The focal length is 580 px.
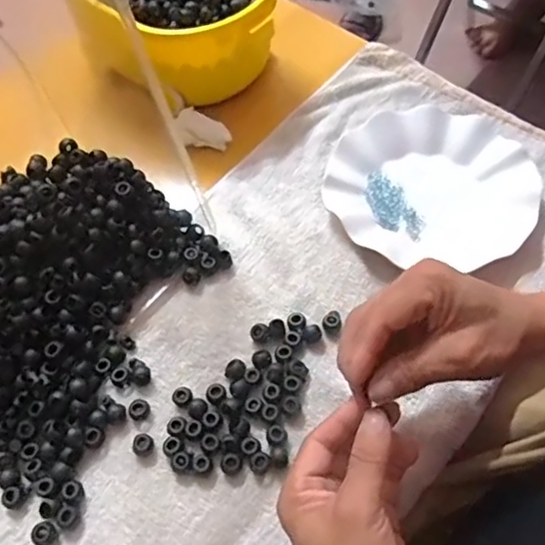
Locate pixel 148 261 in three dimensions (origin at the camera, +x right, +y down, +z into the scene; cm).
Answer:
(-10.3, -0.9, 48.1)

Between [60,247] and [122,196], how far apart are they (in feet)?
0.210

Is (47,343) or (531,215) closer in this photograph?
(47,343)

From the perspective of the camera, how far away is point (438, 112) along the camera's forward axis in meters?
0.570

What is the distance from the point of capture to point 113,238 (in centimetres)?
46.9

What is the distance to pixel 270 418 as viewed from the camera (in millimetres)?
419

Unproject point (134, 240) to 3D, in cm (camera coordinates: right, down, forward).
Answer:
(-11.3, -2.6, 47.6)

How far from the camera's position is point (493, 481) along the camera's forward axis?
447 mm

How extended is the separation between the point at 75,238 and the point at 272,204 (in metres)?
0.178

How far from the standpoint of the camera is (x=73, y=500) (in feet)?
1.307

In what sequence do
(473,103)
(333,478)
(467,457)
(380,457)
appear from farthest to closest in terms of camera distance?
(473,103)
(467,457)
(333,478)
(380,457)

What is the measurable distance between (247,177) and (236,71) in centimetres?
10.3

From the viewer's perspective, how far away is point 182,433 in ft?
1.370

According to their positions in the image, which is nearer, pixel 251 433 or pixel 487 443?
pixel 251 433

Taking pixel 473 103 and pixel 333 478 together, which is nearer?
pixel 333 478

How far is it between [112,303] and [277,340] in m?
0.135

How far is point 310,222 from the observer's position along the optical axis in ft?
1.737

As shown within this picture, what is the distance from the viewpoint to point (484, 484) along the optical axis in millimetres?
448

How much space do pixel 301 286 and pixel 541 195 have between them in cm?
23.8

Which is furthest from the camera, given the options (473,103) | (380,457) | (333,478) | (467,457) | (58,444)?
(473,103)

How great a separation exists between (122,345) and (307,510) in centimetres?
20.6

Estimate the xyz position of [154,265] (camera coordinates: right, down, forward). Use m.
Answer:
(-0.098, -0.006, 0.483)

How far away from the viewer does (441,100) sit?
61.1cm
